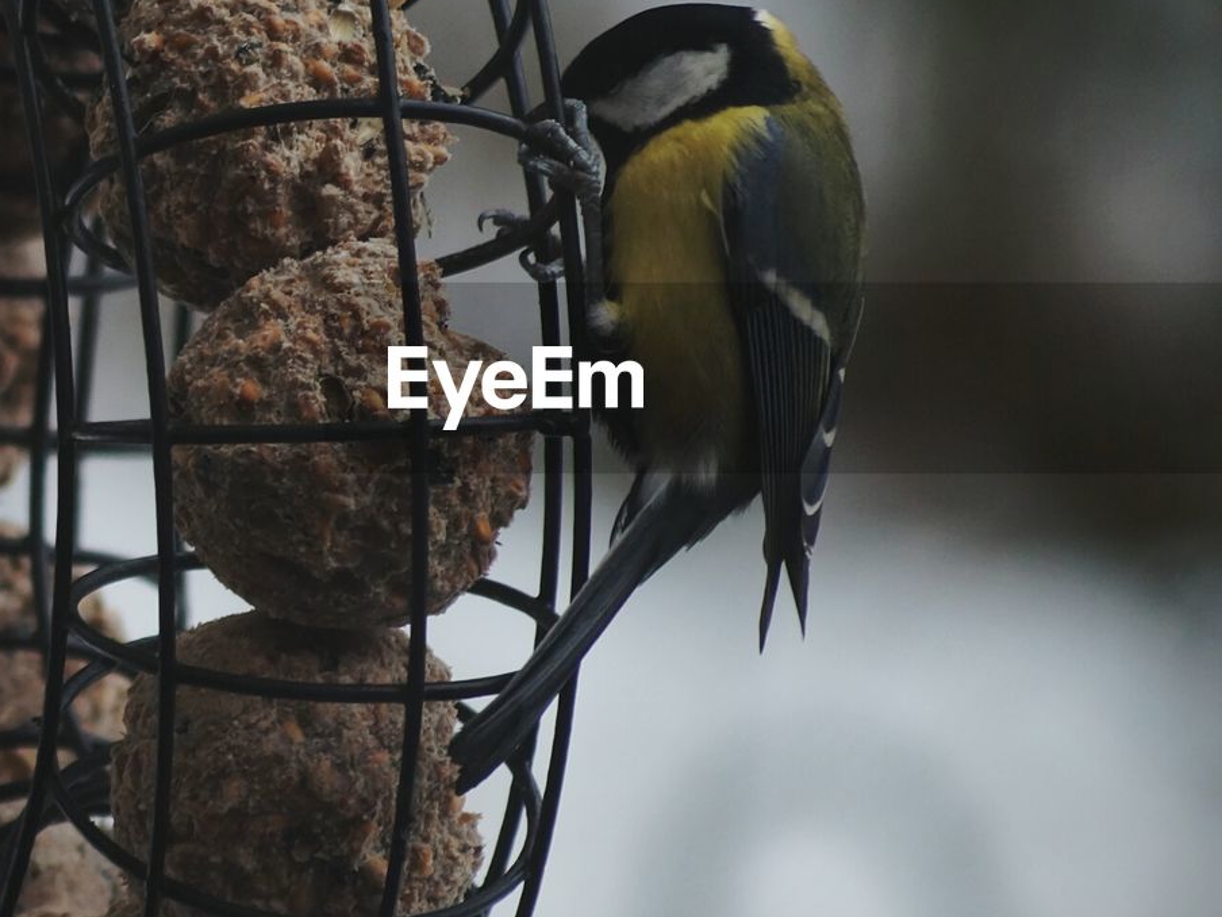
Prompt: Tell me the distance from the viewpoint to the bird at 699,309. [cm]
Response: Looks like 43.4 centimetres.

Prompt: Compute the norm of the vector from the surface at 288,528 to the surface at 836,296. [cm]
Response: ~13.6 centimetres

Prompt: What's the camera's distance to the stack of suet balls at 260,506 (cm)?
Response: The camera is 34.7 centimetres from the stack of suet balls at 260,506.

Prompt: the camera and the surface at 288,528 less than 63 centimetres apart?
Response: yes

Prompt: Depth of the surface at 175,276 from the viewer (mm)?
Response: Maybe 374 millimetres.

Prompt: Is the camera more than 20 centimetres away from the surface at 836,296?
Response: yes

